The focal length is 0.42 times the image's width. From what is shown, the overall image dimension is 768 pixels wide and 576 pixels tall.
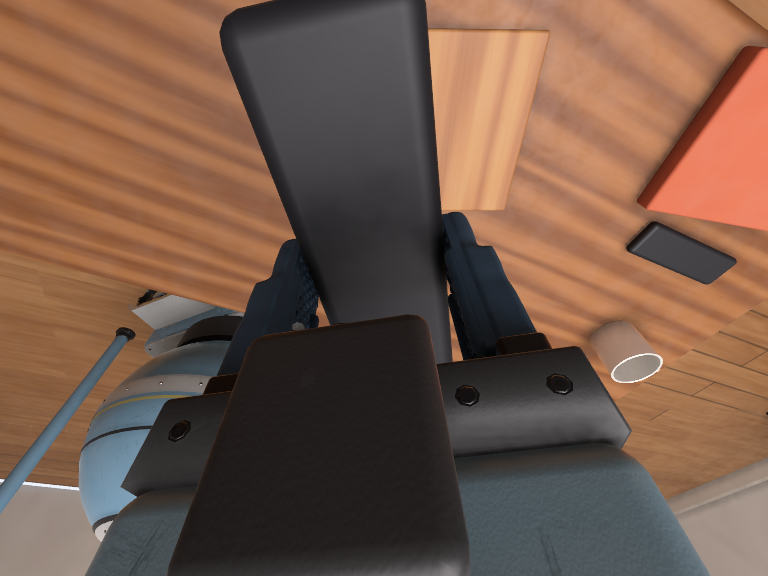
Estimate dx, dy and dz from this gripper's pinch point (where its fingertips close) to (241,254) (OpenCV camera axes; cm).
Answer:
(-23.2, -3.9, 40.3)

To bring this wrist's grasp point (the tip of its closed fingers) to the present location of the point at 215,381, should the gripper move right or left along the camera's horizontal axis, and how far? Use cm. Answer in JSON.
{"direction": "left", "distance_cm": 4.2}

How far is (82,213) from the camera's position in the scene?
0.507 meters

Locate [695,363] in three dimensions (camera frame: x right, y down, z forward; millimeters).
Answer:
(1459, 354, 1588)

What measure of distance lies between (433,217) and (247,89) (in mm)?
73

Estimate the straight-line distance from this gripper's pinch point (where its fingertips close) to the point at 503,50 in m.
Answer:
0.371

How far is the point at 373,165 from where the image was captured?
114 mm

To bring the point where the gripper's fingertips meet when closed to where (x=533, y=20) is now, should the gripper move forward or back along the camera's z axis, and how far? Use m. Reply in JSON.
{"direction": "forward", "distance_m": 0.220}

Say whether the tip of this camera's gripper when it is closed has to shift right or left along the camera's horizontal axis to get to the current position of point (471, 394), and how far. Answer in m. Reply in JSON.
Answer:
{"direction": "right", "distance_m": 0.021}

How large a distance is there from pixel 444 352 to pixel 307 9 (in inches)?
5.84

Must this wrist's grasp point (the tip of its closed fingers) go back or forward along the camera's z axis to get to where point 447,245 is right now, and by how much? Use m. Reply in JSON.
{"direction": "back", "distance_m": 0.022}

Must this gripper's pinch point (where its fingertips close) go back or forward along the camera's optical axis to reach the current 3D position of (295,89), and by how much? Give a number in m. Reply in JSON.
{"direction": "back", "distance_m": 0.057}

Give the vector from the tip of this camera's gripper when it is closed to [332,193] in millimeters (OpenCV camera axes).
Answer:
(-15, -17, -37)

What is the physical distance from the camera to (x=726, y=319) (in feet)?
2.280

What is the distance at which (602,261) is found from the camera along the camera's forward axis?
0.592 metres

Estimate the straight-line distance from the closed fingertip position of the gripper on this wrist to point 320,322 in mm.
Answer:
529

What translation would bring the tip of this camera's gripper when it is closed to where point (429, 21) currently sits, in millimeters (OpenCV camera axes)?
(54, -278, 218)

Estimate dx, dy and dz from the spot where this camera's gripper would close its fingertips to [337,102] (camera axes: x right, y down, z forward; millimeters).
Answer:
(-11, -39, -55)

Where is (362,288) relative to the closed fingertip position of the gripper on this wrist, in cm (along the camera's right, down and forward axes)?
(-0.6, 1.7, -0.9)

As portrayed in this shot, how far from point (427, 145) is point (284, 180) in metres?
0.050
